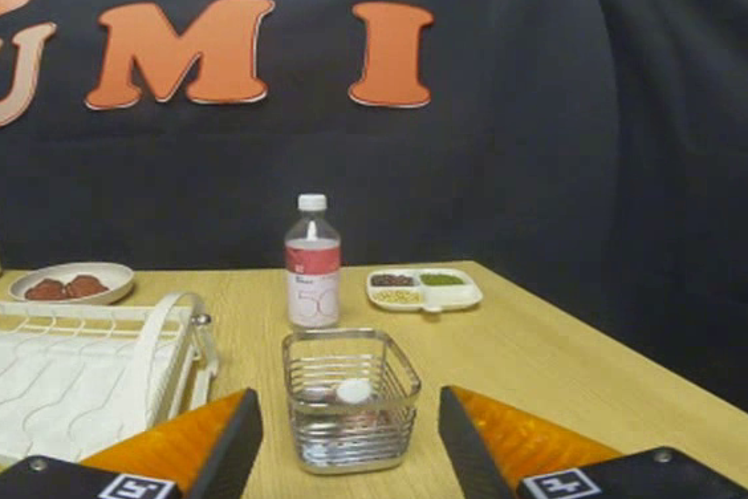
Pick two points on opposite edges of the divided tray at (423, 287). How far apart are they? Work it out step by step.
Physical span ≈ 16.2 cm
Opposite edges: (366, 290), (480, 290)
Span in the image = 480 - 366 = 114 px
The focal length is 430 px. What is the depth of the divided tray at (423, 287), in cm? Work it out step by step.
Distance = focal length · physical span / span in the image = 430 · 16.2 / 114 = 61.1 cm
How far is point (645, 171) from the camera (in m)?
0.72
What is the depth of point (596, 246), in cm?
82.5
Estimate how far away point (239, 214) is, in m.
0.74
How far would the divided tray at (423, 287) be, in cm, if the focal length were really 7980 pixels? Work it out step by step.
Distance = focal length · physical span / span in the image = 7980 · 16.2 / 114 = 1134.0 cm
